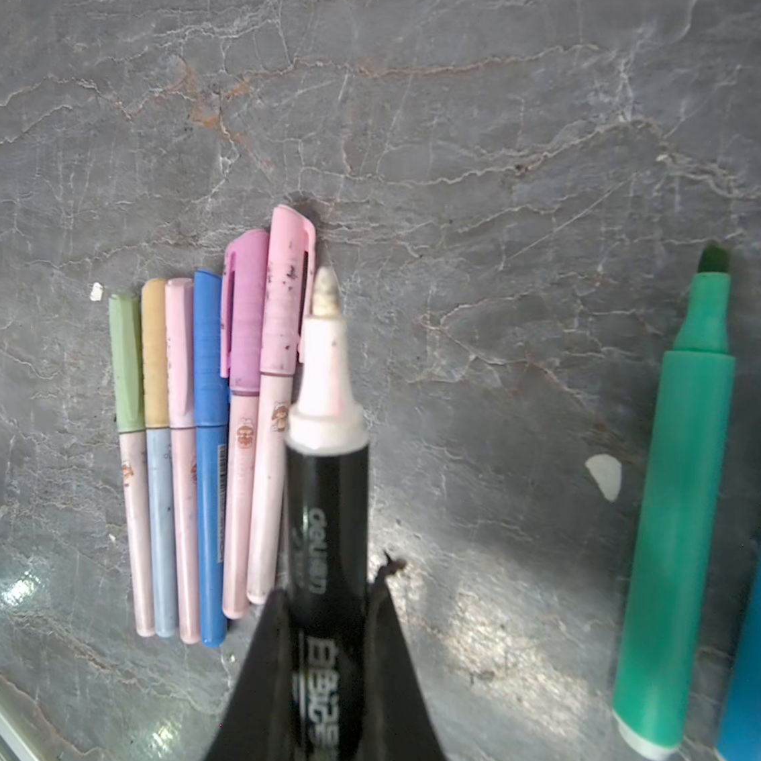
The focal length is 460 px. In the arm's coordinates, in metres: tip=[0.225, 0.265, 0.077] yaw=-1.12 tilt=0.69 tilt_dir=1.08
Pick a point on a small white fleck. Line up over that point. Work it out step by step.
Small white fleck: at (603, 476)
Spot straight below the gripper: (406, 529)
Gap right in the picture ≈ 0.059 m
Gap up in the picture ≈ 0.020 m
Picture right, in the arm's axes = (cos(yaw), sin(yaw)) = (cos(-1.12), sin(-1.12)) = (0.436, -0.900)
Picture up, in the arm's axes = (-sin(yaw), cos(yaw)) = (0.900, 0.436)
Move = gap right * picture right + gap up * picture up = 0.059 * (0.436, -0.900) + 0.020 * (0.900, 0.436) = (0.044, -0.044) m
Goal = tip + move = (0.225, 0.265) + (0.044, -0.044) = (0.269, 0.221) m
Length of the move = sqrt(0.044^2 + (-0.044)^2) = 0.062 m
Lined up before moving (within 0.02 m)? 0.062 >= 0.02, so no
